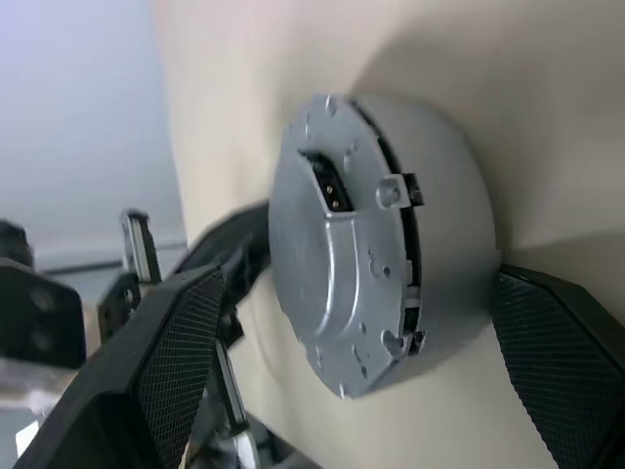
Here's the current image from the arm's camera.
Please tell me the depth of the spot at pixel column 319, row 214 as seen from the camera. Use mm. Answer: 98 millimeters
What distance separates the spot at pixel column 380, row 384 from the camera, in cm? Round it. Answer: 10 centimeters
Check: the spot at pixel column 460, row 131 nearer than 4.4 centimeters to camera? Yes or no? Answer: no
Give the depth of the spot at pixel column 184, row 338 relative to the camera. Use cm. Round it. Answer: 7 centimeters
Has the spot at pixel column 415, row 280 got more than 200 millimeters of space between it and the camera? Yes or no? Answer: no
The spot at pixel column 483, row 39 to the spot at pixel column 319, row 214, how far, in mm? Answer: 64 millimeters
